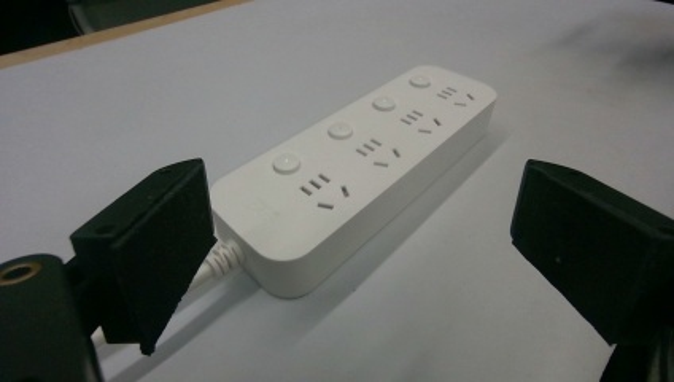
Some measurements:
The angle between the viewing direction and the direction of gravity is 46 deg.
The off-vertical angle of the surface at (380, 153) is 89 deg.
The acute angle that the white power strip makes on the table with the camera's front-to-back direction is 46 deg.
